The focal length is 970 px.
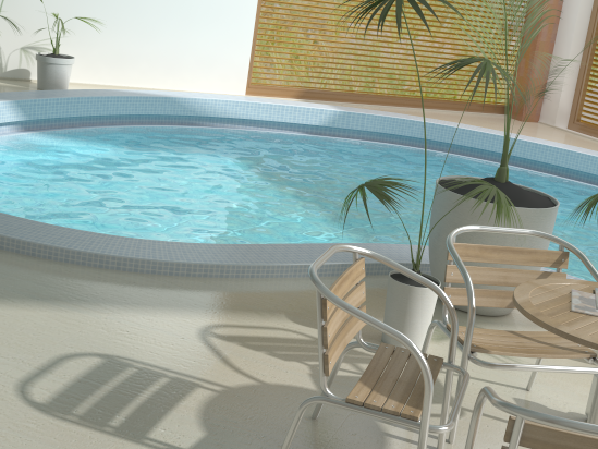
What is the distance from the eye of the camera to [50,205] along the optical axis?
22.8ft

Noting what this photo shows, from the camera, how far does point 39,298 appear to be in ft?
14.9

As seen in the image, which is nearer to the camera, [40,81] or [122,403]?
[122,403]

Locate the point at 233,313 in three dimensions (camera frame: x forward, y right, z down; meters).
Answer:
(4.72, -0.32, 0.43)

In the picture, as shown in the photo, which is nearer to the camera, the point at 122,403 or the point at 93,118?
the point at 122,403

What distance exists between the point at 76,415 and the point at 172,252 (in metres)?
1.81

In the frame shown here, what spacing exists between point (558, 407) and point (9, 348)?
2.33 meters

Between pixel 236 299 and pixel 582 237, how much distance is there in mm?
4453

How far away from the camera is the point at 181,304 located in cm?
472

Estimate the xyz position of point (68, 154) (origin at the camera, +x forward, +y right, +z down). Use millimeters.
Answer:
(8590, -2071, -630)

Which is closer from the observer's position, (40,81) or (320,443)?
(320,443)

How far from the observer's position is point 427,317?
455cm

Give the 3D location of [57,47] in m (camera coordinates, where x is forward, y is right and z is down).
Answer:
(10.13, -2.57, -1.88)

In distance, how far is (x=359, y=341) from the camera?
361 cm

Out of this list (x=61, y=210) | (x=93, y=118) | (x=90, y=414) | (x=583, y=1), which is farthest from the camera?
(x=583, y=1)

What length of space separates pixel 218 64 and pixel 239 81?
343 mm

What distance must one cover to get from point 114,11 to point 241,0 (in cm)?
154

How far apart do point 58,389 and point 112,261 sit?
1.43 meters

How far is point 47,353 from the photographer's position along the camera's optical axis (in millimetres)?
3963

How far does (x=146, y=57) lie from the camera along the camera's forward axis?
11.1m

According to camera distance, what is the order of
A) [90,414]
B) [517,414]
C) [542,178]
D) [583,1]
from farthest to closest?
[583,1]
[542,178]
[90,414]
[517,414]

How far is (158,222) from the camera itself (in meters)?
6.93

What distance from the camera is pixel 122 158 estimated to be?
28.7ft
